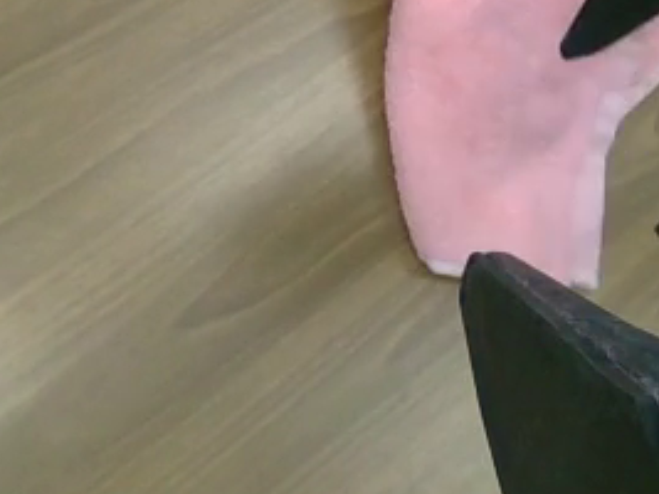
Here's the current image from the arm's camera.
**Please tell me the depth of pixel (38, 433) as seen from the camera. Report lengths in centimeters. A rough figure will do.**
It's 39 centimeters away.

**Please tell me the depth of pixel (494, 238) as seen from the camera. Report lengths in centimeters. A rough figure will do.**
It's 44 centimeters away.

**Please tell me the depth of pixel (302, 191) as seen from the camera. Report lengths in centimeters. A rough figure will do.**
It's 44 centimeters away.

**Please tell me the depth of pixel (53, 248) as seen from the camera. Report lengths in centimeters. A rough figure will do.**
It's 41 centimeters away.

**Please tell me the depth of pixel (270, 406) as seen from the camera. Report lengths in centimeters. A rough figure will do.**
It's 42 centimeters away.

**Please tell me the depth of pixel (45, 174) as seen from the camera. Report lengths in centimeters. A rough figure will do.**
It's 41 centimeters away.

